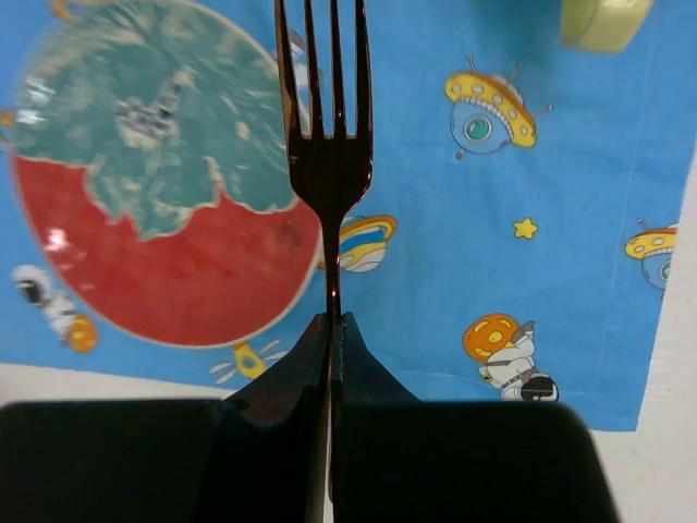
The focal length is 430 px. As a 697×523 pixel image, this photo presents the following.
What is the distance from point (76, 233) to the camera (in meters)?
0.294

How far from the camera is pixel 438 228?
254 millimetres

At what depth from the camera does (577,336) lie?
0.260 meters

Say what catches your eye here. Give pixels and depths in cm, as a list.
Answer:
- dark metal fork (327, 163): 13.1 cm

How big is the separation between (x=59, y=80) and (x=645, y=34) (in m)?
0.324

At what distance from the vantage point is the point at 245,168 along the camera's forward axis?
0.845ft

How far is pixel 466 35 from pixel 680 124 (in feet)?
0.389

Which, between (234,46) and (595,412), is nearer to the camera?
(234,46)

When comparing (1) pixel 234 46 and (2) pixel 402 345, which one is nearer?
(1) pixel 234 46

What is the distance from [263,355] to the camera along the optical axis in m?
0.311

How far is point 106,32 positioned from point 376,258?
0.666ft

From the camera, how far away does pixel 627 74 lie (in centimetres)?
21.5

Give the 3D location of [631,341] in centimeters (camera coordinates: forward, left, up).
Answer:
(25.7, -16.9, -4.6)

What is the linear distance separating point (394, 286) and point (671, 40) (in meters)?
0.189

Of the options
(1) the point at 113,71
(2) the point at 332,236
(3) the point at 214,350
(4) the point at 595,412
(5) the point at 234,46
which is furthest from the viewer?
(3) the point at 214,350

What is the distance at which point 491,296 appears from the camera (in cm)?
26.1

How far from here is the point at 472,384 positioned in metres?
0.284

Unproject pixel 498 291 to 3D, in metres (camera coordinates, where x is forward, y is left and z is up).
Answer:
(0.259, -0.089, -0.016)
